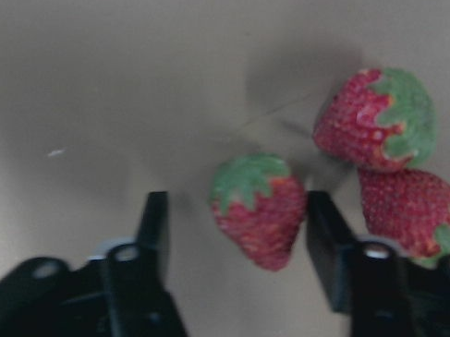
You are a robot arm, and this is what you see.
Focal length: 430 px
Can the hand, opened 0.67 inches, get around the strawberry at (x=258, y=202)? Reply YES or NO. NO
